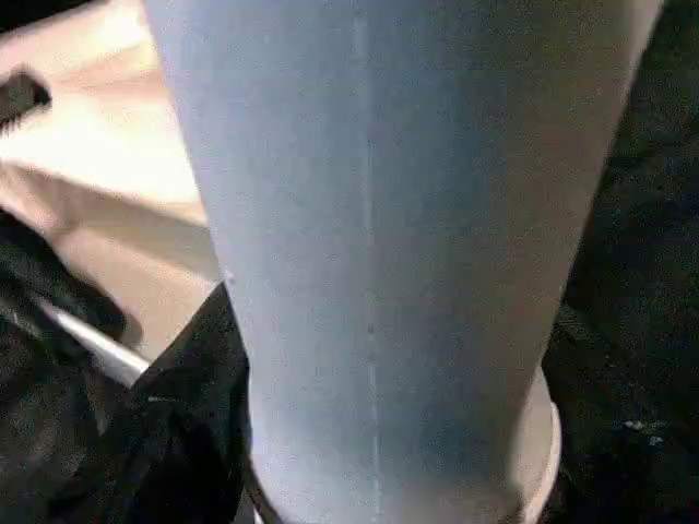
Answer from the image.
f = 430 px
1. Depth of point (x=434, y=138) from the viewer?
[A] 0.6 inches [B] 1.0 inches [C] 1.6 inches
C
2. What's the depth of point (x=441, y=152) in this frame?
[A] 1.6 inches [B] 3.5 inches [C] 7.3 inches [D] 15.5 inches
A
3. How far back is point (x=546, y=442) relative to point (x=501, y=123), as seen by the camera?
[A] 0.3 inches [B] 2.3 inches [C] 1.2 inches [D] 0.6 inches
C
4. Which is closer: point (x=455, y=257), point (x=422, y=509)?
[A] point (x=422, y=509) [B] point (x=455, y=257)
B
